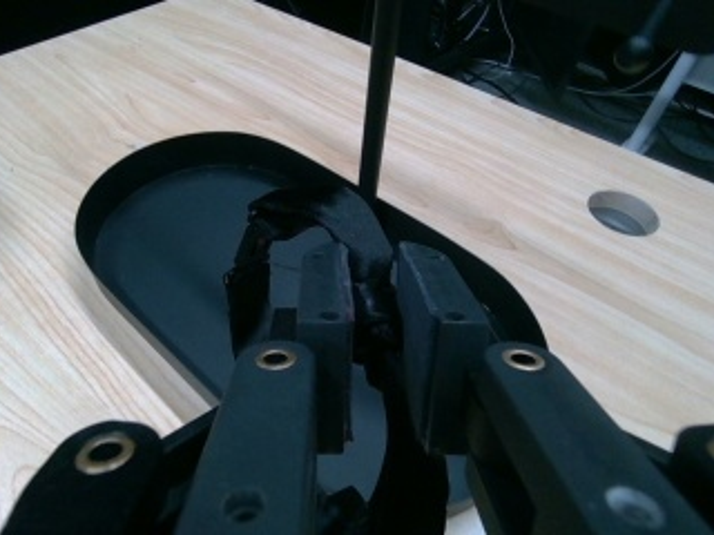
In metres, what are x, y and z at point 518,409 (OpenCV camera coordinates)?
(0.020, 0.018, 0.061)

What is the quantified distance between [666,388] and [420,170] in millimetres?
214

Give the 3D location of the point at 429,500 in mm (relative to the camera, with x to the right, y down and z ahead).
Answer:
(13, 42, 88)

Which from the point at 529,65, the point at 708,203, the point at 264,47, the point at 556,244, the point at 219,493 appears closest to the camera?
the point at 219,493

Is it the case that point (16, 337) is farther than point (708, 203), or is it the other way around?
point (708, 203)

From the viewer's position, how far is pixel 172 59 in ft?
1.552

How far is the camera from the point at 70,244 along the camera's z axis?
30.3 centimetres

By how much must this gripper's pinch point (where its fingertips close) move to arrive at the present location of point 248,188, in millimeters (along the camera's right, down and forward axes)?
(-81, -64, 235)

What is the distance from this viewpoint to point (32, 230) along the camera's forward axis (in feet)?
1.011

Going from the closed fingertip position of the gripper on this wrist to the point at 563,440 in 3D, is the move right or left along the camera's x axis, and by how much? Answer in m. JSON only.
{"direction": "right", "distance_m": 0.020}

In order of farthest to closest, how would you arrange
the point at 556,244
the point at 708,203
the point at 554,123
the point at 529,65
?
1. the point at 529,65
2. the point at 554,123
3. the point at 708,203
4. the point at 556,244

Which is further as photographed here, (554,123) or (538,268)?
(554,123)

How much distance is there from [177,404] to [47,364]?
0.248ft

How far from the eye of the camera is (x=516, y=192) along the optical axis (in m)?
0.369

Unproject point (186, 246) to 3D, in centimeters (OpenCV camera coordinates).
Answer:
(-11.0, -1.4, 30.7)

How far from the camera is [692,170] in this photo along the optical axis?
4.996 feet

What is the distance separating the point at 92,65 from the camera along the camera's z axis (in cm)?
45.4

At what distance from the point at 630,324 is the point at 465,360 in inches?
10.34

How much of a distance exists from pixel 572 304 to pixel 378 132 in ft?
0.522

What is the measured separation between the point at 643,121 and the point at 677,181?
1253mm

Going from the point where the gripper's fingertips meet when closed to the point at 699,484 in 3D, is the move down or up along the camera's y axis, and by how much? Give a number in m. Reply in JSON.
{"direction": "down", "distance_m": 0.018}

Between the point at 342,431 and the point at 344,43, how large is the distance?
0.515 metres

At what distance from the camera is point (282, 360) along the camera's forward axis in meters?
0.073

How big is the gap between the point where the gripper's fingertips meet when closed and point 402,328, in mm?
18

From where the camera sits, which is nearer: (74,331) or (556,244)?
(74,331)

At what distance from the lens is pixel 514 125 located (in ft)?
1.413

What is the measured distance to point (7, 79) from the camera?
1.405ft
